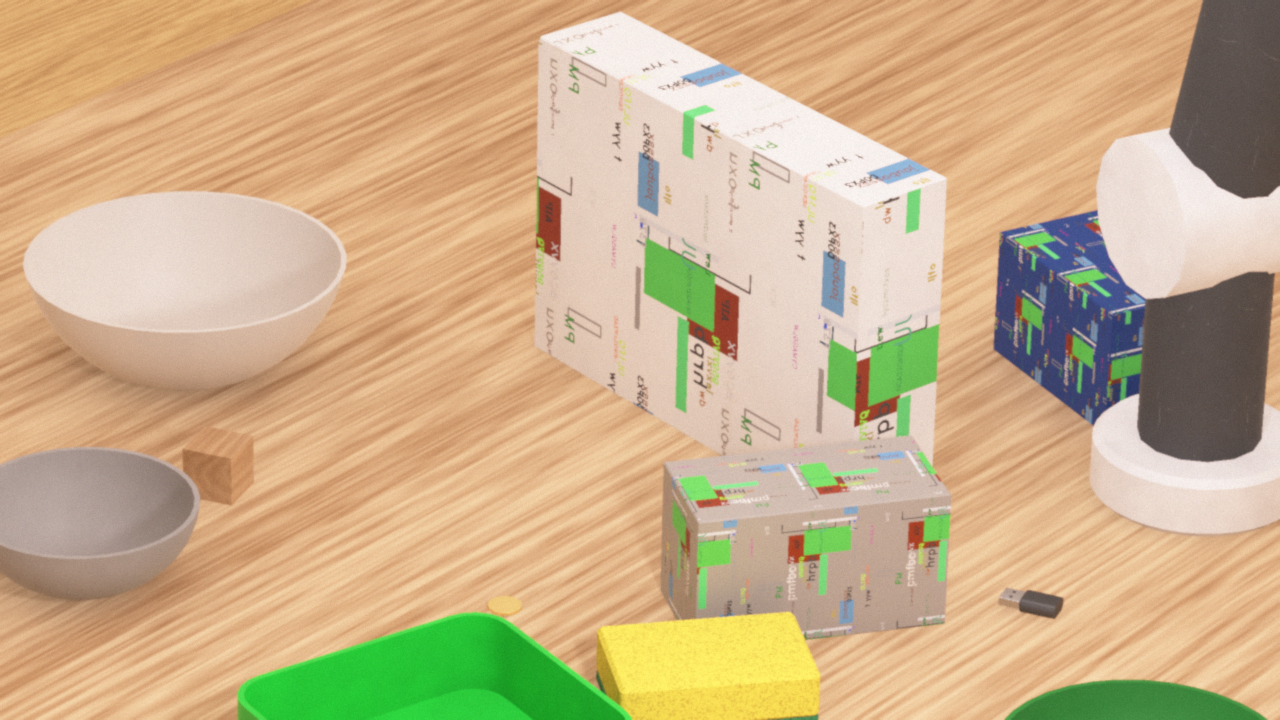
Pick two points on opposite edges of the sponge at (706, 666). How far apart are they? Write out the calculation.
True size ≈ 11.3 cm
Edge pixels: (596, 666), (816, 666)
Size in the image = 816 − 596 = 220 px
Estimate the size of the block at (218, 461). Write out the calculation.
True size ≈ 3.9 cm
Edge pixels: (211, 500), (225, 430)
Size in the image = √((225 − 211)² + (500 − 430)²) = 71 px
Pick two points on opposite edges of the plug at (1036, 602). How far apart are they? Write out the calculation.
True size ≈ 3.4 cm
Edge pixels: (1000, 595), (1061, 608)
Size in the image = √((1061 − 1000)² + (608 − 595)²) = 62 px
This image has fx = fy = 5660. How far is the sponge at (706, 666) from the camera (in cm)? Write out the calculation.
Depth = focal length × true size ÷ size in the image = 5660 × 11.3 ÷ 220 = 290.7 cm
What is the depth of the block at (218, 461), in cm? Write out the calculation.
Depth = focal length × true size ÷ size in the image = 5660 × 3.9 ÷ 71 = 310.9 cm
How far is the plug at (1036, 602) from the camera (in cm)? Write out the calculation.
Depth = focal length × true size ÷ size in the image = 5660 × 3.4 ÷ 62 = 310.4 cm
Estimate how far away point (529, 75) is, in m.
3.596
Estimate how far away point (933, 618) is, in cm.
297.5
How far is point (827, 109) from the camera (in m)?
3.559
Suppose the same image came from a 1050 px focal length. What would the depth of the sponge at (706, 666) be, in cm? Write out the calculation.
Depth = focal length × true size ÷ size in the image = 1050 × 11.3 ÷ 220 = 53.9 cm
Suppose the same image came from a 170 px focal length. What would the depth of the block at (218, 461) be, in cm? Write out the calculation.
Depth = focal length × true size ÷ size in the image = 170 × 3.9 ÷ 71 = 9.3 cm
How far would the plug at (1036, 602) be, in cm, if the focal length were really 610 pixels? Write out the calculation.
Depth = focal length × true size ÷ size in the image = 610 × 3.4 ÷ 62 = 33.5 cm
